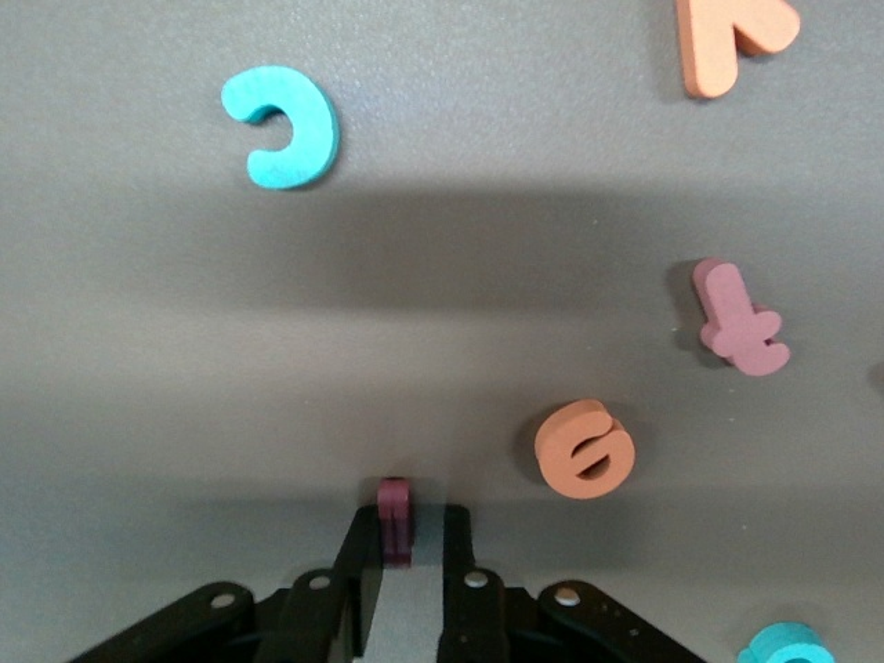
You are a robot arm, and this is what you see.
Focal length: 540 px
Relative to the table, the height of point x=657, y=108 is 0.0 centimetres.
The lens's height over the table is 12.9 centimetres.
